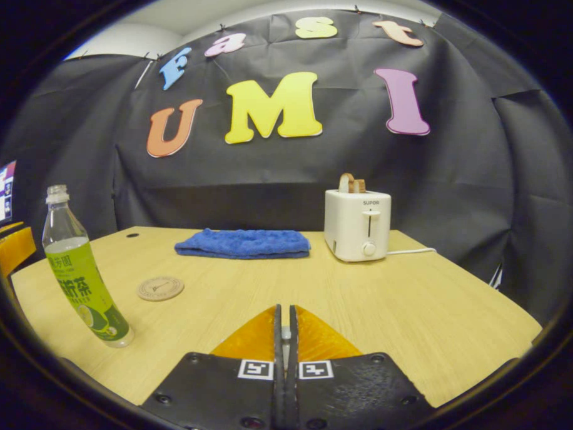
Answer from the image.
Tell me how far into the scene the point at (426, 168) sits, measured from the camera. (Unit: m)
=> 0.54 m.
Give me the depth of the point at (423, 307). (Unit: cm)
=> 22 cm.
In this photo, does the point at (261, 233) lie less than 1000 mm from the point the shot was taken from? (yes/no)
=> Yes.
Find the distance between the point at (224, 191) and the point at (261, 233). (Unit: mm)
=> 243 mm.
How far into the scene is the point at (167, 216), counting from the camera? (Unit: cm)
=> 74 cm.
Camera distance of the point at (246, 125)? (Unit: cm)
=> 65 cm.
